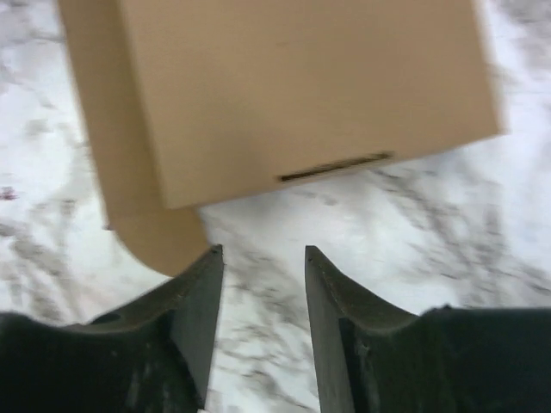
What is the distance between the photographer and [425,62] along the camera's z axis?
0.173 meters

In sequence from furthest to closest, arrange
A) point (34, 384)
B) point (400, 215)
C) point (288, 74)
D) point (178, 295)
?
point (400, 215) > point (288, 74) > point (178, 295) > point (34, 384)

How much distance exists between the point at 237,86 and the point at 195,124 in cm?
2.9

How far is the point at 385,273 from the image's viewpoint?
0.783 feet

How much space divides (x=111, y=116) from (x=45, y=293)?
0.152 meters

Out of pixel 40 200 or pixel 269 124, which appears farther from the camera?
pixel 40 200

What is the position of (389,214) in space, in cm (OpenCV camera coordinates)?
(7.8, 0.4, 23.7)

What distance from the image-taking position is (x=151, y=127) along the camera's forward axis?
6.95 inches

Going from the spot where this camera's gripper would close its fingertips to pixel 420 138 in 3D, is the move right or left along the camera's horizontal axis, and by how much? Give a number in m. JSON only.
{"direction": "right", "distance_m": 0.079}

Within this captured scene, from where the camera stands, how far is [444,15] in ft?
0.565

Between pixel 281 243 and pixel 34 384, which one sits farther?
pixel 281 243

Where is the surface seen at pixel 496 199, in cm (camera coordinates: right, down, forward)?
(15.3, -0.7, 23.5)

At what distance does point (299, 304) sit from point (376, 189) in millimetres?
98

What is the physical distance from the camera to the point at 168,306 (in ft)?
0.269

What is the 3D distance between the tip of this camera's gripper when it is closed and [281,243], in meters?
0.091

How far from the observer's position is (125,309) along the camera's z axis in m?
0.081

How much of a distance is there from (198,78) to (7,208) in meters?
0.183

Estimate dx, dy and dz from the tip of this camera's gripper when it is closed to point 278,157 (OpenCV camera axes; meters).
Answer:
(0.006, -0.047, 0.027)

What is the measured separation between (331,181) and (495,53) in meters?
0.144

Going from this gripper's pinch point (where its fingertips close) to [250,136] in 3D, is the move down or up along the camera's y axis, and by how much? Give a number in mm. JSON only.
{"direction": "up", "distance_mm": 57}

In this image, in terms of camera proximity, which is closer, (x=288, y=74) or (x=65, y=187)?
(x=288, y=74)

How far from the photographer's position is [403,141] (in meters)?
0.173

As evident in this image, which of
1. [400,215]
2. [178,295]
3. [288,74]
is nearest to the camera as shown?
[178,295]

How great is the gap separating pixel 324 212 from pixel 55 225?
194 mm

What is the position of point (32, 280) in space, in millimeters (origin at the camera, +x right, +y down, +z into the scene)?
(-181, 52, 245)

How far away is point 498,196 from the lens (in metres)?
0.235

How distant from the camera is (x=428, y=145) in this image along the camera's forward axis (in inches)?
6.79
